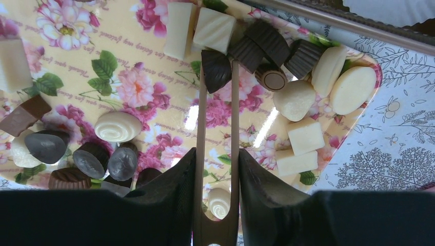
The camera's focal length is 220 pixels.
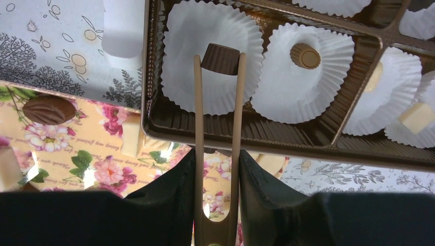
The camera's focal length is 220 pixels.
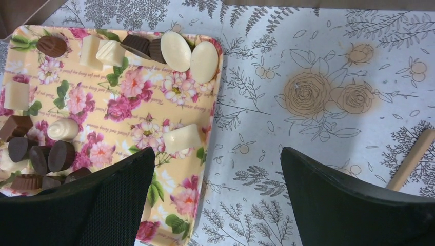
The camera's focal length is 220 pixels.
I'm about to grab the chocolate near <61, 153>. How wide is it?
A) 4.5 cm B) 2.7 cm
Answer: B
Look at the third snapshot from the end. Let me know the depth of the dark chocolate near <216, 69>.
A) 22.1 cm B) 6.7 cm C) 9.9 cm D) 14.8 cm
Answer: D
